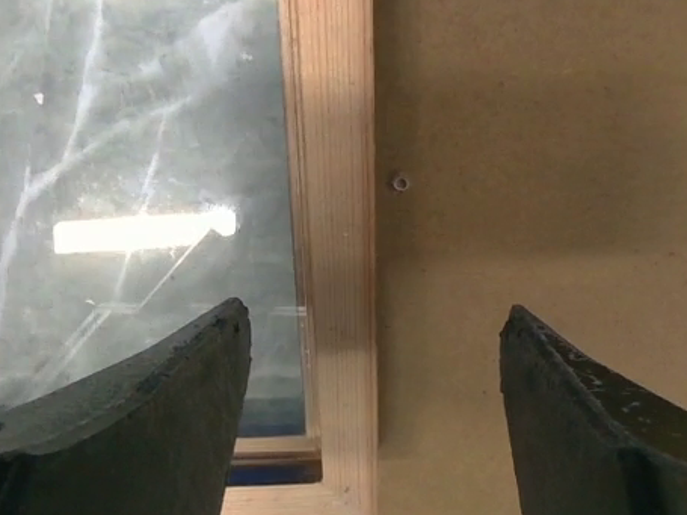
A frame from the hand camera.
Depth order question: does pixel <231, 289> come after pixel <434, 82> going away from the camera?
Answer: yep
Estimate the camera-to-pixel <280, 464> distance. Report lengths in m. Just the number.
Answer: 0.185
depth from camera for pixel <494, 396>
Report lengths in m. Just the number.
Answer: 0.200
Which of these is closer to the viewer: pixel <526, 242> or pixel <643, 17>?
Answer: pixel <643, 17>
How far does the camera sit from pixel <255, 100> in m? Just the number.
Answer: 0.162
